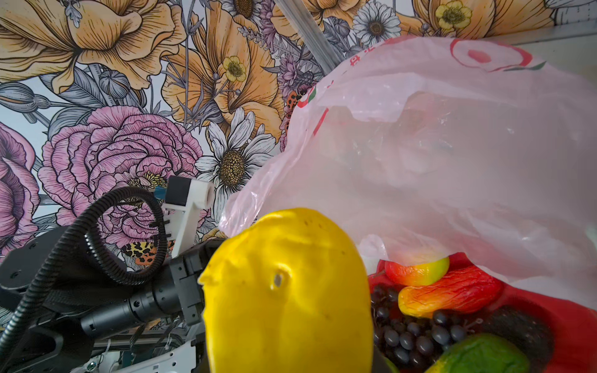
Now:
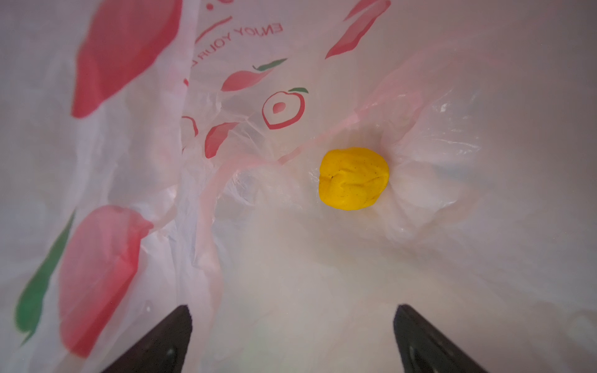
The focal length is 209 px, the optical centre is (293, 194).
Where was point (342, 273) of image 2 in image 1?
[360, 201]
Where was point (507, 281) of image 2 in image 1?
[457, 194]
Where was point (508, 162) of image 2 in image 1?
[469, 140]
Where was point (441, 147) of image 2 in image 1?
[438, 132]
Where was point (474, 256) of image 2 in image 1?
[444, 184]
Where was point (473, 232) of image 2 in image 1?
[446, 173]
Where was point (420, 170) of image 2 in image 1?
[424, 143]
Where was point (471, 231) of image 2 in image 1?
[445, 172]
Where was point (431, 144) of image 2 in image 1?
[433, 129]
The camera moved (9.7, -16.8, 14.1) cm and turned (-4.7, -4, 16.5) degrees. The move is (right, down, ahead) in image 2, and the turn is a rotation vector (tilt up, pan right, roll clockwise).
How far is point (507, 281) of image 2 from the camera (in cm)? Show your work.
In image 1: (457, 194)
Lens distortion: small
Corrected for the turn = (457, 194) rotated by (4.7, 4, -16.5) degrees = (474, 124)
Shift in y = 124 − 281 = -157 px
Pixels from centre = 124 − 194 = -70 px
Depth = (focal length × move down − pixels from centre × move ahead) / shift = (209 × (-16.8) − (-70) × 14.1) / (-157) = (-3511.2 − (-987)) / (-157) = -2524.2 / (-157) = 16.1 cm
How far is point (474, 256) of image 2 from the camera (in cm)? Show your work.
In image 1: (444, 184)
Lens distortion: small
Corrected for the turn = (444, 184) rotated by (4.7, 4, -16.5) degrees = (458, 118)
Shift in y = 118 − 256 = -138 px
Pixels from centre = 118 − 194 = -76 px
Depth = (focal length × move down − pixels from centre × move ahead) / shift = (209 × (-16.8) − (-76) × 14.1) / (-138) = (-3511.2 − (-1071.6)) / (-138) = -2439.6 / (-138) = 17.7 cm
